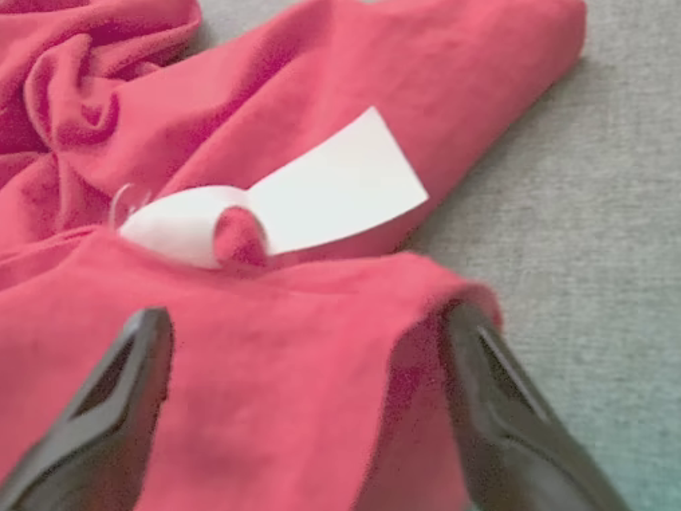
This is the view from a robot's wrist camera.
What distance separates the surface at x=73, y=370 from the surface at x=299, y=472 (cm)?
Around 5 centimetres.

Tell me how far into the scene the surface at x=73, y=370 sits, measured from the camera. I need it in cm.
Around 13 centimetres.

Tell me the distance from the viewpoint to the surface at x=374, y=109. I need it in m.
Around 0.14 metres.

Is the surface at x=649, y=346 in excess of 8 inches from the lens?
No.

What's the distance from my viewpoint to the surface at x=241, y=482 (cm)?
Around 11 centimetres.

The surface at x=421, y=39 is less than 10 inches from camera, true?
Yes.

